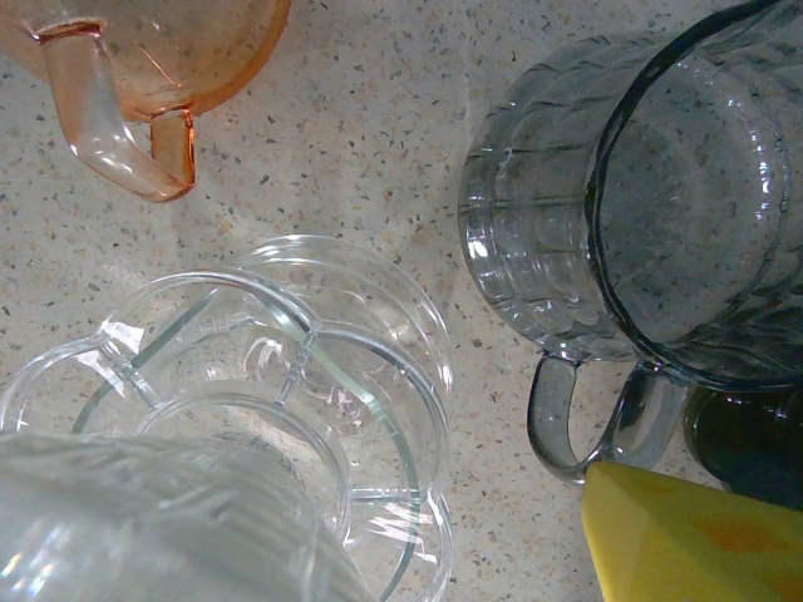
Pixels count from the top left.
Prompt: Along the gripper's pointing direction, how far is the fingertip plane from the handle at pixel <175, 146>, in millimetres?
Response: 91 millimetres

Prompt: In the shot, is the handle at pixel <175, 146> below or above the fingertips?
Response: above

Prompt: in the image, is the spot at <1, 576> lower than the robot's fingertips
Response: yes

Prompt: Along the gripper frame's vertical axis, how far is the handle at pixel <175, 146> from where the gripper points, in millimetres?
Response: up by 49 millimetres

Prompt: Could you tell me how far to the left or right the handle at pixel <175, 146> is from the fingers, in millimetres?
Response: left by 74 millimetres

